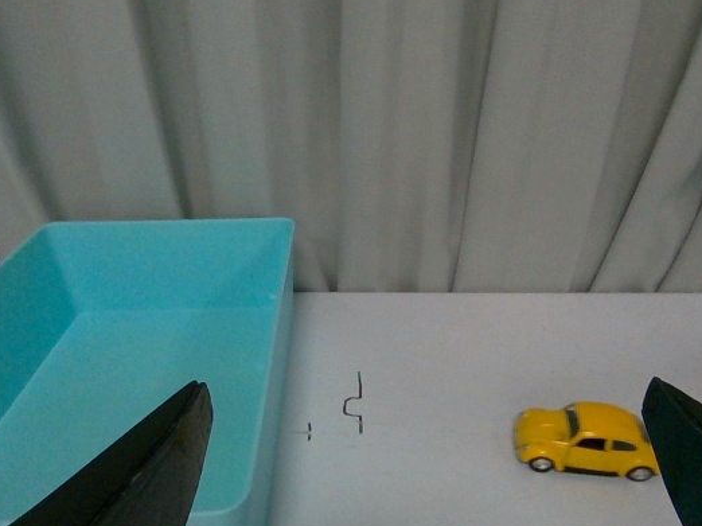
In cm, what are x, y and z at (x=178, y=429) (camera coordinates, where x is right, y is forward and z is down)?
(-2.7, 8.5, 2.6)

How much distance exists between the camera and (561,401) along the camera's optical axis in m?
0.452

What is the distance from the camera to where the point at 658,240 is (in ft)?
1.808

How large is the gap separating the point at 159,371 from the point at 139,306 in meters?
0.105

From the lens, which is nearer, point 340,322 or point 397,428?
point 397,428

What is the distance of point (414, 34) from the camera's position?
0.441m

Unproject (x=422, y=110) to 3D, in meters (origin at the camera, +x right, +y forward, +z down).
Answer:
(0.064, 0.478, -0.135)

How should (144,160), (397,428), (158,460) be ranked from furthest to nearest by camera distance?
(144,160)
(397,428)
(158,460)

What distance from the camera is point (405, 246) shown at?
566 millimetres

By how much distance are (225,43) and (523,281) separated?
0.381 meters

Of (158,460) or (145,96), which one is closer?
(158,460)

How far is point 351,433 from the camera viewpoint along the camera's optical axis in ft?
1.386

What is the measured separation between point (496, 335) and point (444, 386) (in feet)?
0.306

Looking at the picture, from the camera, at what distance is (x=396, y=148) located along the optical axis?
499mm

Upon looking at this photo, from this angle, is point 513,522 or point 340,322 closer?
point 513,522

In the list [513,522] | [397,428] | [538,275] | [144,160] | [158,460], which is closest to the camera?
[158,460]

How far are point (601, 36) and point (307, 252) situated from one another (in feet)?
1.102

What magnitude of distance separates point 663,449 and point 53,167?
561mm

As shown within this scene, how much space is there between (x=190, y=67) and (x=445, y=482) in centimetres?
39.7

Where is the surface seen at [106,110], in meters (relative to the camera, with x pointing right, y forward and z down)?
(-0.214, 0.478, -0.133)

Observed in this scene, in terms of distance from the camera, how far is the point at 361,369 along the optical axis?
0.487m

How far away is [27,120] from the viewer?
49.6cm

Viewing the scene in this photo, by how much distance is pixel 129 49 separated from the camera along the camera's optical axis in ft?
1.461
